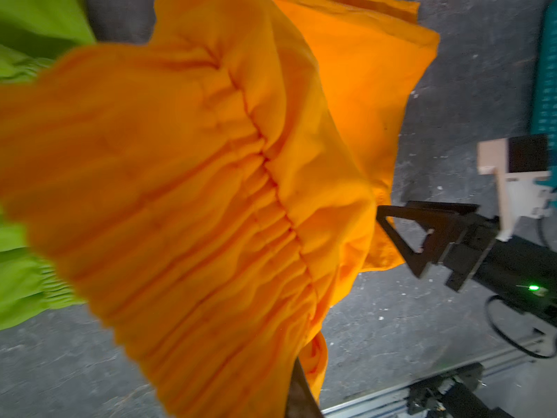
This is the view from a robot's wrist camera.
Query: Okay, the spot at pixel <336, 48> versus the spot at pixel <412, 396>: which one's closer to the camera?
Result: spot at pixel <336, 48>
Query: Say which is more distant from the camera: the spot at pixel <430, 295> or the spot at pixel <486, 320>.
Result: spot at pixel <486, 320>
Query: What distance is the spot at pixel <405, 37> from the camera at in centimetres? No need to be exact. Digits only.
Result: 28
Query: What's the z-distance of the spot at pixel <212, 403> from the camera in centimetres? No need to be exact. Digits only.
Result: 7
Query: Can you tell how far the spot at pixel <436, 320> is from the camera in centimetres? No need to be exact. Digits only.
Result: 49
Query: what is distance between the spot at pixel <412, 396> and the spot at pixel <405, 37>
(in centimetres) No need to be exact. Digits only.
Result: 62
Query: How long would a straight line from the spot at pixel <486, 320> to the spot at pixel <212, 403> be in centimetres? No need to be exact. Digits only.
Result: 69
